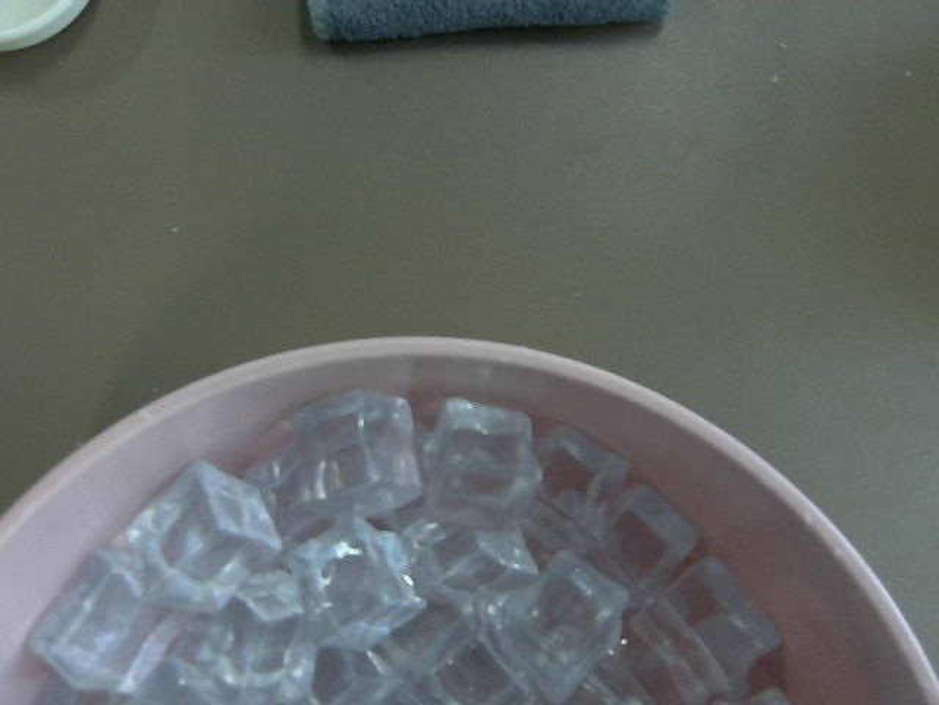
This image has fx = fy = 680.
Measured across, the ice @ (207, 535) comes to 33 millimetres.
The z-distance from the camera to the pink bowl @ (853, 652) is 148 millimetres.
